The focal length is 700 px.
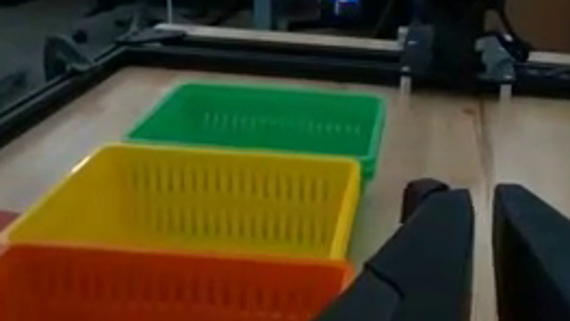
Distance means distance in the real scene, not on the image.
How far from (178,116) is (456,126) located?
0.835 ft

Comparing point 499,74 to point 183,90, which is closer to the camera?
point 183,90

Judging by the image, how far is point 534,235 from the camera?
8.2 centimetres

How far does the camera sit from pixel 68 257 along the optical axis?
338 mm

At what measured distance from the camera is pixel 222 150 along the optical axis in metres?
0.43

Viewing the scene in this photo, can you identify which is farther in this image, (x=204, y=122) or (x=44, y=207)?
(x=204, y=122)

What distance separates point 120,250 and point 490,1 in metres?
0.51

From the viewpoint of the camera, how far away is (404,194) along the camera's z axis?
0.51 m

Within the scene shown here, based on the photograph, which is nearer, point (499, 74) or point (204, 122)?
point (204, 122)

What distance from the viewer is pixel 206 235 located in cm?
44.2

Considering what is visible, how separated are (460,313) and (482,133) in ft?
1.90

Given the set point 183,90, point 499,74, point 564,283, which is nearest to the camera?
point 564,283

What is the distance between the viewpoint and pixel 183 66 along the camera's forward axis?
2.595 ft

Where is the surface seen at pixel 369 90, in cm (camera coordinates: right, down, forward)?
(8.9, -7.4, 72.8)

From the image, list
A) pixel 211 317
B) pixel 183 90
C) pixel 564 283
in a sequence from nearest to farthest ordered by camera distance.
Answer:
1. pixel 564 283
2. pixel 211 317
3. pixel 183 90

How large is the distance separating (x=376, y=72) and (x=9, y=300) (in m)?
0.50

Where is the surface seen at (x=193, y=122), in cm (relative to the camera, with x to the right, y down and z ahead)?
(-6.4, -2.9, 54.3)

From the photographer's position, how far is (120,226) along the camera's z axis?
0.45m

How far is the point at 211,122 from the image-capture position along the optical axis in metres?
0.54

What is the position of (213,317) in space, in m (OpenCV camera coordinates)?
(-0.029, 0.069, 0.329)

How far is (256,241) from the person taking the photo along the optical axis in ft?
1.43

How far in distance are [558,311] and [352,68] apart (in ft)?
2.29

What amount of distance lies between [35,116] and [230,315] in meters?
0.38
